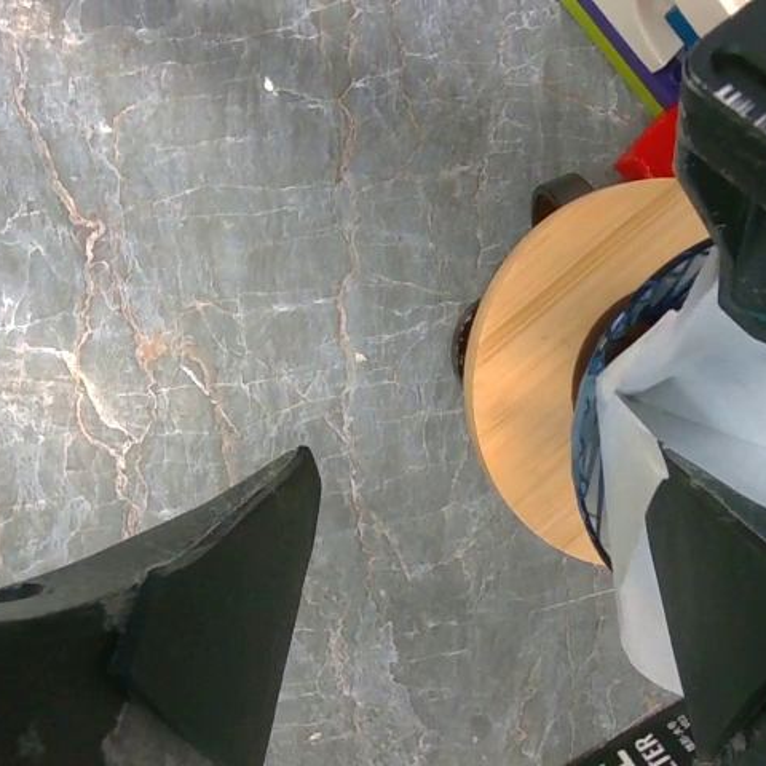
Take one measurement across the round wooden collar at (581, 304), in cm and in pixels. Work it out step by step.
Actual span: about 9.8 cm
Opposite edges: (514, 510), (621, 185)
Span in the image = sqrt((621 - 514)^2 + (510 - 185)^2) = 342 px
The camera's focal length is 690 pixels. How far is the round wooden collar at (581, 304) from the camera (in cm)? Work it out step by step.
Distance = focal length * actual span / span in the image = 690 * 9.8 / 342 = 19.8 cm
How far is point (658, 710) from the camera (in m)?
0.35
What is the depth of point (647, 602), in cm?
13.3
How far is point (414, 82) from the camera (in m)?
0.26
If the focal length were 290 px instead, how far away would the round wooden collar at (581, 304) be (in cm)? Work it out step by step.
Distance = focal length * actual span / span in the image = 290 * 9.8 / 342 = 8.3 cm
